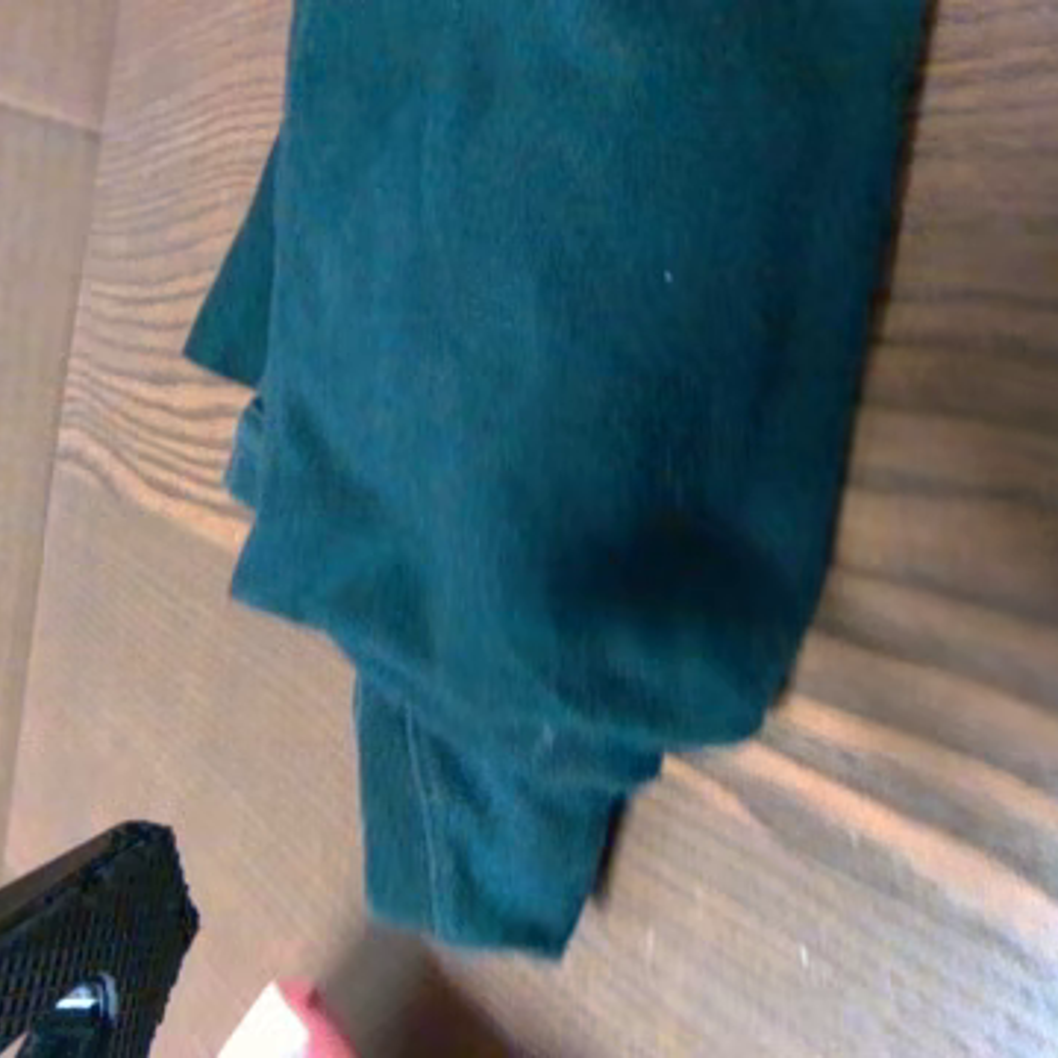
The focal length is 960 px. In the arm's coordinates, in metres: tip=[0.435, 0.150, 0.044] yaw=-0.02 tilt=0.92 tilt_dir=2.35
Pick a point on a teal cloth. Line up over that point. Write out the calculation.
Teal cloth: at (533, 318)
Going straight down, the gripper lands at: (855, 813)
Offset right in the picture ≈ -0.026 m
Offset up in the picture ≈ 0.067 m
Picture right, in the arm's axes = (cos(yaw), sin(yaw)) = (cos(-0.02), sin(-0.02)) = (1.000, -0.020)
Picture up, in the arm's axes = (-sin(yaw), cos(yaw)) = (0.020, 1.000)
Move = offset right * picture right + offset up * picture up = -0.026 * (1.000, -0.020) + 0.067 * (0.020, 1.000) = (-0.025, 0.068) m
Target = tip + move = (0.435, 0.150) + (-0.025, 0.068) = (0.410, 0.218) m
Distance to move = sqrt((-0.025)^2 + 0.068^2) = 0.072 m
Lined up before the move (within 0.02 m)? 0.072 >= 0.02, so no
